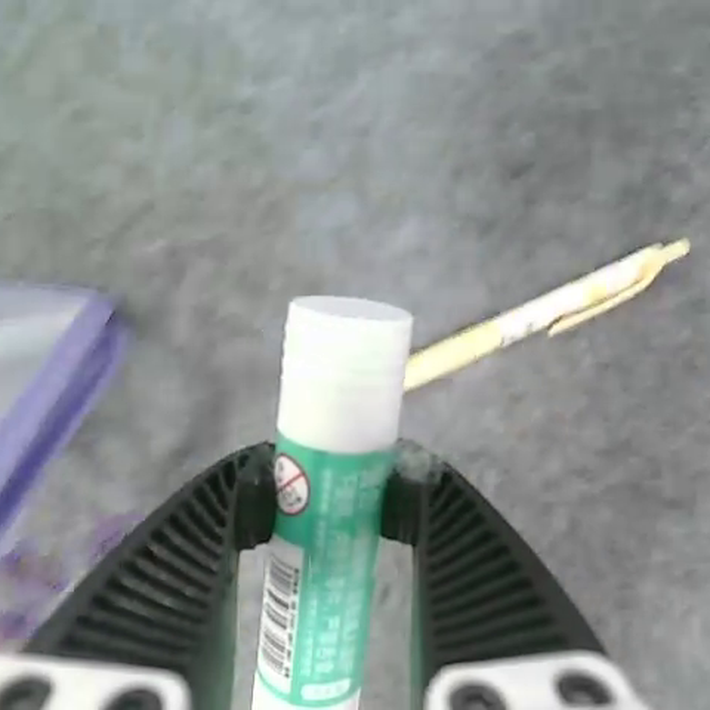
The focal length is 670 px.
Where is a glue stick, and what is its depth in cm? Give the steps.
Pixel: (346, 348)
Endpoints: (278, 501), (379, 511)
Size in the image = sqrt((379 - 278)^2 + (511 - 501)^2) = 101 px
Actual size ≈ 1.8 cm
Distance from the camera = focal length * actual size / size in the image = 670 * 1.8 / 101 = 11.9 cm
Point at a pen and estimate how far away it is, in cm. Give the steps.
Pixel: (589, 296)
Endpoints: (539, 298), (555, 333)
Size in the image = sqrt((555 - 539)^2 + (333 - 298)^2) = 38 px
Actual size ≈ 1.5 cm
Distance from the camera = focal length * actual size / size in the image = 670 * 1.5 / 38 = 26.4 cm
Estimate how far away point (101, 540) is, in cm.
27.6
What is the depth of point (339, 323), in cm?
11.3
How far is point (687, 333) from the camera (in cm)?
26.0
